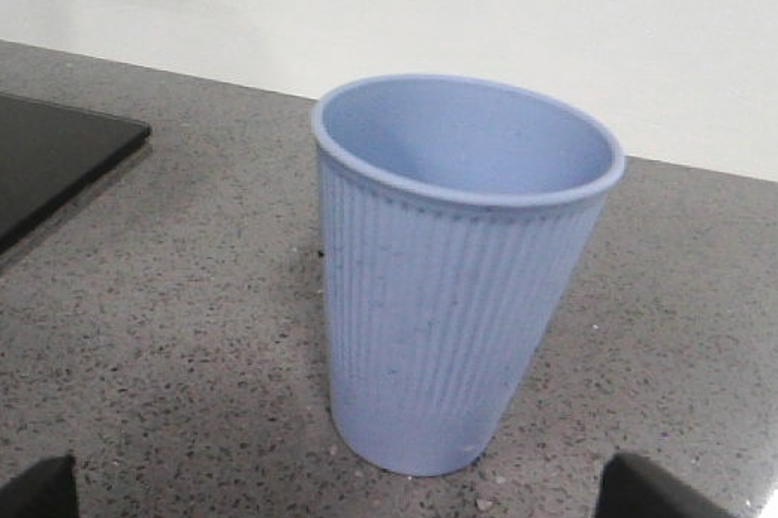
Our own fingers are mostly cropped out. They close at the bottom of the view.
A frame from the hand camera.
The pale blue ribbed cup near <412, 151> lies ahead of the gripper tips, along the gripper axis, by 13.2 centimetres.
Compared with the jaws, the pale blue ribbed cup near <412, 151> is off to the right.
